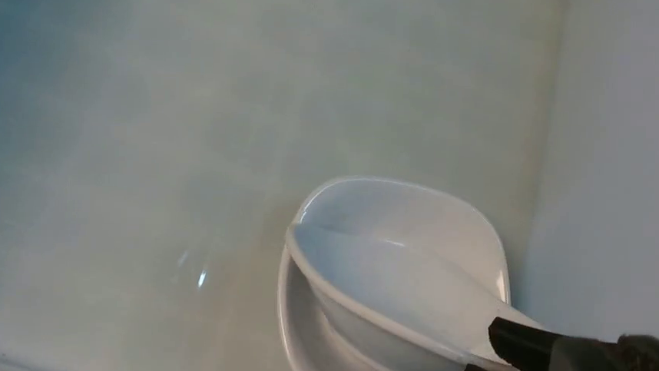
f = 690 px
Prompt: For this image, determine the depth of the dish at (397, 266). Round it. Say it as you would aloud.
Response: Fourteen inches.

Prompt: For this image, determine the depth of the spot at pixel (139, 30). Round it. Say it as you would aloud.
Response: Fifteen inches.

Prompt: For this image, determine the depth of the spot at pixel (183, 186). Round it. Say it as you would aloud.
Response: Fourteen inches.

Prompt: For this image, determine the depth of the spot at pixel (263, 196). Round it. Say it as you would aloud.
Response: Fifteen inches.

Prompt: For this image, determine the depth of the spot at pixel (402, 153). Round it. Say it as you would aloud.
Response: Sixteen inches.

